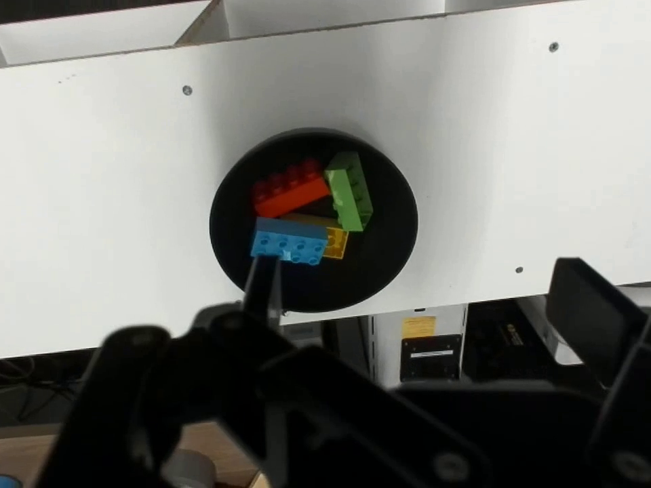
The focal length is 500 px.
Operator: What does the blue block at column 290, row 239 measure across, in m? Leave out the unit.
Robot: 0.04
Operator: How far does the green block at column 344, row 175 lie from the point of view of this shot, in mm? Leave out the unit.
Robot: 423
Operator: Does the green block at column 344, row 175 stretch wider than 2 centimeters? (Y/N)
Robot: Y
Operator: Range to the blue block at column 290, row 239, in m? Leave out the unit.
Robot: 0.44
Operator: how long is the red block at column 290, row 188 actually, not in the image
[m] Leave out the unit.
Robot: 0.07
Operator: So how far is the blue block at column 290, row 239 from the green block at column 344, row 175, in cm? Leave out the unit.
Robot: 7
